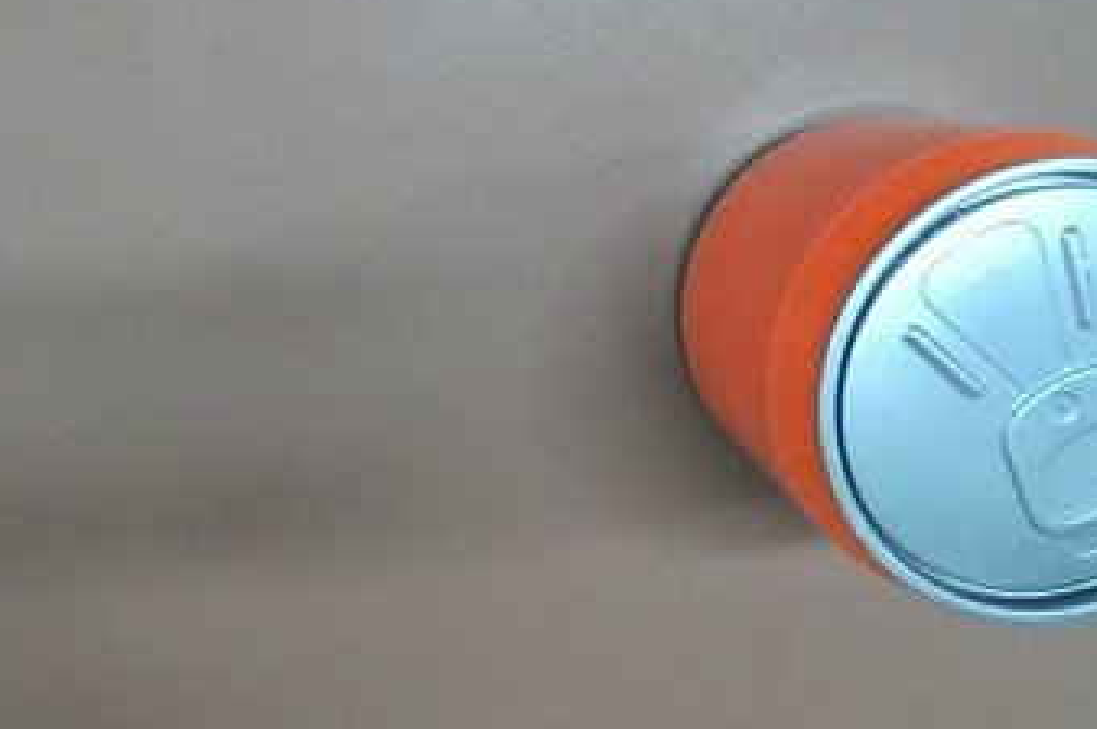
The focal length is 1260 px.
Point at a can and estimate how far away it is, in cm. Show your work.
Position in the image: (1000, 349)
Edges: (875, 570), (1092, 136)
Size in the image = sqrt((1092 - 875)^2 + (570 - 136)^2) = 485 px
Actual size: about 16.4 cm
Distance from the camera = focal length * actual size / size in the image = 1260 * 16.4 / 485 = 42.6 cm
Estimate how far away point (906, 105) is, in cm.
60.6
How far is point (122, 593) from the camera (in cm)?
66.2
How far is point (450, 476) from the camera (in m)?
0.648
